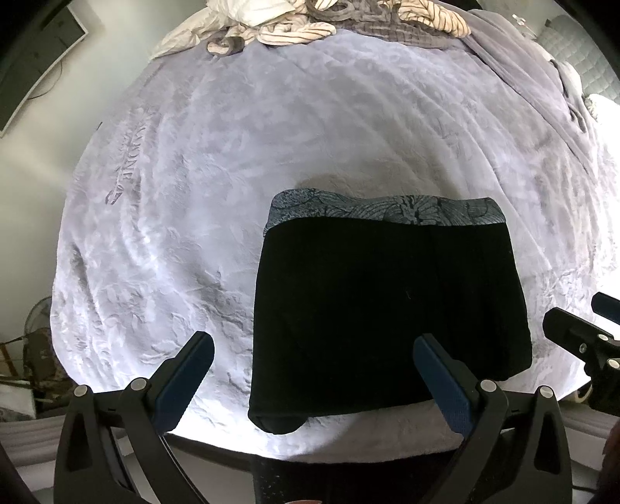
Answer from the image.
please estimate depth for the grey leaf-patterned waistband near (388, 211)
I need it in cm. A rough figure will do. About 21 cm.
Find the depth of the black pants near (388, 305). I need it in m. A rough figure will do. About 0.19 m.
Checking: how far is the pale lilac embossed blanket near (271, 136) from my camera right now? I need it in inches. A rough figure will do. About 12 in.
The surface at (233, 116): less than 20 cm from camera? No.
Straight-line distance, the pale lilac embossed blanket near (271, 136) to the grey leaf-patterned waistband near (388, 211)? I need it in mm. About 207 mm.
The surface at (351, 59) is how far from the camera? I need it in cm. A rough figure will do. About 34 cm.
